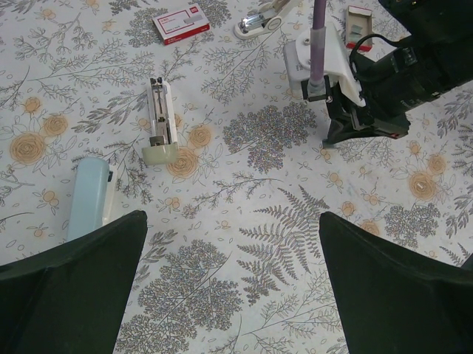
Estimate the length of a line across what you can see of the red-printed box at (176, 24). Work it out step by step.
Actual span ~ 6.8 cm
Edge pixels: (158, 32), (204, 15)
Span in pixels = sqrt((204 - 158)**2 + (32 - 15)**2) = 49 px
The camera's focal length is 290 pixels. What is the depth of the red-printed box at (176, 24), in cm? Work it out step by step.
Distance from the camera = focal length * actual span / span in pixels = 290 * 6.8 / 49 = 40.2 cm
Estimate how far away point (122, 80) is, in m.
0.372
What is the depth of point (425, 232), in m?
0.378
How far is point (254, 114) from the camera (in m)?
0.385
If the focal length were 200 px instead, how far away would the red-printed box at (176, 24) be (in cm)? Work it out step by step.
Distance from the camera = focal length * actual span / span in pixels = 200 * 6.8 / 49 = 27.8 cm
